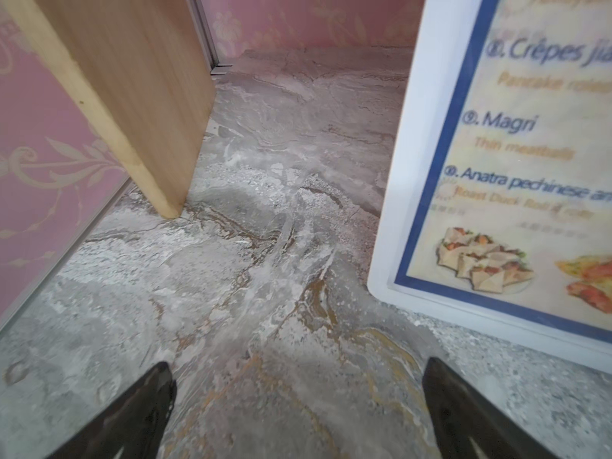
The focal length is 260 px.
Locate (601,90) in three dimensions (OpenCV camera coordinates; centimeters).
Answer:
(7.7, -3.4, 6.9)

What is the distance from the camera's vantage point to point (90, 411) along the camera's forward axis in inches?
5.16

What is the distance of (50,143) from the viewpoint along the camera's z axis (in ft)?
0.794

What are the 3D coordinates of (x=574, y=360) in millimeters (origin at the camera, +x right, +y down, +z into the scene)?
(128, 59, 126)

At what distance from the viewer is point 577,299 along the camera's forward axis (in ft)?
0.351

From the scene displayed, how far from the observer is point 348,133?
249 millimetres

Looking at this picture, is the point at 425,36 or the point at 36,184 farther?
the point at 36,184

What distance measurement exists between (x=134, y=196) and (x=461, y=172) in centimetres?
24.7

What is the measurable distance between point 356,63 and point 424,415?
14.18 inches

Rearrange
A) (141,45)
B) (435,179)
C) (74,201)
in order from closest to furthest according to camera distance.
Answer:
(435,179) < (141,45) < (74,201)

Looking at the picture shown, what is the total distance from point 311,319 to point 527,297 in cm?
10.2

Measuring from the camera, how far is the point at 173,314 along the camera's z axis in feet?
0.517

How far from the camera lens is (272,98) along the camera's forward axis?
303 millimetres

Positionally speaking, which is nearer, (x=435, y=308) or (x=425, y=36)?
(x=425, y=36)

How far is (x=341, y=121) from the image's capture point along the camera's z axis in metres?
0.263

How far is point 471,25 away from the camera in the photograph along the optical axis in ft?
0.225

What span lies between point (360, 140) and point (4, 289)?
1.112 ft

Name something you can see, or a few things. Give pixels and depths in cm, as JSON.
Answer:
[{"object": "DIM SUM INN menu", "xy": [554, 166], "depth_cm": 8.2}]
